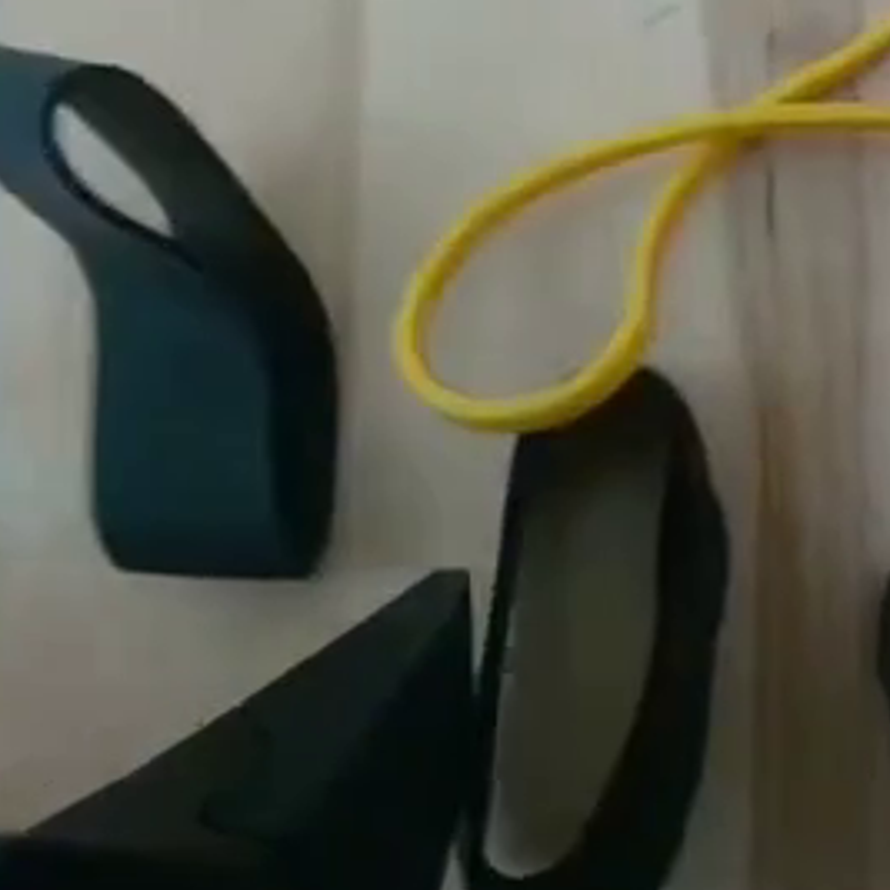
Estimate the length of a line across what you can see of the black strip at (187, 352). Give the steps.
Real size: about 5.0 cm
Edges: (89, 64), (264, 575)
Apparent size = sqrt((264 - 89)^2 + (575 - 64)^2) = 540 px
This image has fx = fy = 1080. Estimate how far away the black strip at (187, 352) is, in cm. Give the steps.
Distance from the camera = focal length * real size / apparent size = 1080 * 5.0 / 540 = 10.0 cm
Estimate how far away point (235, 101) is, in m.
0.114
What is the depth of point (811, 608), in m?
0.105
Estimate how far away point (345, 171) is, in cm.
11.2
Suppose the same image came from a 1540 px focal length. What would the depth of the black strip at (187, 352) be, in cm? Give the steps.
Distance from the camera = focal length * real size / apparent size = 1540 * 5.0 / 540 = 14.3 cm
